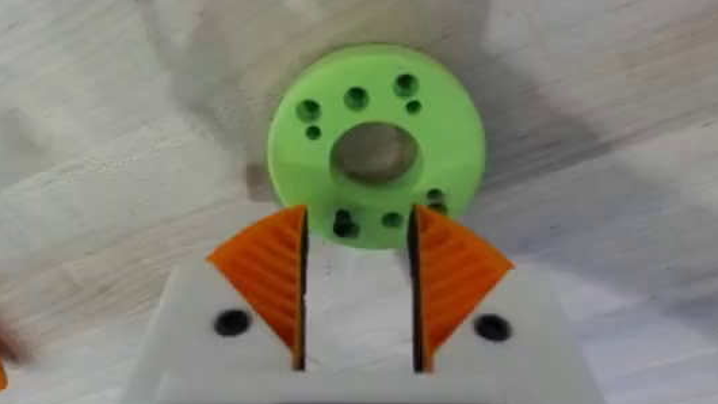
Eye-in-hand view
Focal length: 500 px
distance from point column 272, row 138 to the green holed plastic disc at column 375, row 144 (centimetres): 4.6
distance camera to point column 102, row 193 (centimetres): 23.3
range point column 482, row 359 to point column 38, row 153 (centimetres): 21.4
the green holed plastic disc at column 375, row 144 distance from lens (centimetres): 21.5
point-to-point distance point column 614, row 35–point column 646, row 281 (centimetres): 12.9
